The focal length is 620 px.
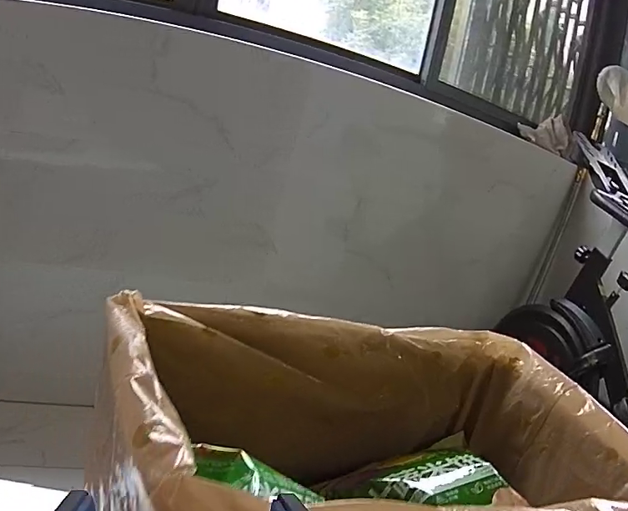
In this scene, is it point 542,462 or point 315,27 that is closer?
point 542,462

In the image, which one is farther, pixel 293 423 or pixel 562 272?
pixel 562 272

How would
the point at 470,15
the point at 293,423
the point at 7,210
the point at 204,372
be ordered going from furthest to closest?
the point at 470,15, the point at 7,210, the point at 293,423, the point at 204,372

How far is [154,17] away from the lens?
1.416 m

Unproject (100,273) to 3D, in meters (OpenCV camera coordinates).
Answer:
(-0.516, 0.037, 1.454)

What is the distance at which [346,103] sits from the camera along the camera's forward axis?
1616mm

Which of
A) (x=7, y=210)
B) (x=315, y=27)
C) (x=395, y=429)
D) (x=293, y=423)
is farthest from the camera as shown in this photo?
(x=315, y=27)

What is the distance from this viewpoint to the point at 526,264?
2.094 metres

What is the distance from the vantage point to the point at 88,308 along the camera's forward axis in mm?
1467

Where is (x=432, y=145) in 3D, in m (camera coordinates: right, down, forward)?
(0.350, -0.322, 1.781)

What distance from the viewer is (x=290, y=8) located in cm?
163.5

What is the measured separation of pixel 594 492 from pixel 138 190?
1278 millimetres

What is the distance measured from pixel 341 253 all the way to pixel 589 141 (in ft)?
2.741

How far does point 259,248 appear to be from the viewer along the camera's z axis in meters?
1.629

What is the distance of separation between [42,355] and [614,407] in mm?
1442

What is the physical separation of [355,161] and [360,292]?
387 millimetres

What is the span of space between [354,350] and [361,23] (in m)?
1.530

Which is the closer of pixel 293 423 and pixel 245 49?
pixel 293 423

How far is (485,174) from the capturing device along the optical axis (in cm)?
190.1

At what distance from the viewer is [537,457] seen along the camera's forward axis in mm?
393

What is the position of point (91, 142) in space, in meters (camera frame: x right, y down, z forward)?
(-0.496, -0.270, 1.349)

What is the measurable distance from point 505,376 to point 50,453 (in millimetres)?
1213

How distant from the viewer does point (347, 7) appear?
1705mm
